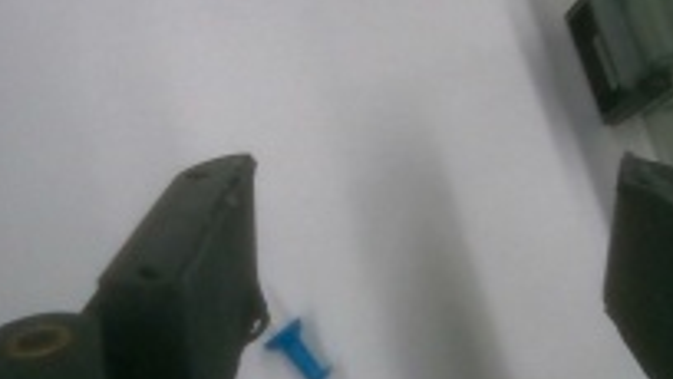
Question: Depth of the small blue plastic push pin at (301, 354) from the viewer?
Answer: Roughly 145 mm.

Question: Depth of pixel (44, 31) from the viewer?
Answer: Roughly 161 mm.

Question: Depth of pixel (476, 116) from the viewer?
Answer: Roughly 156 mm.

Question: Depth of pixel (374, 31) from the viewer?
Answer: Roughly 160 mm.

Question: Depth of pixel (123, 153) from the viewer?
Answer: Roughly 156 mm.

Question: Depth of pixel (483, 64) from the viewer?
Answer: Roughly 158 mm.

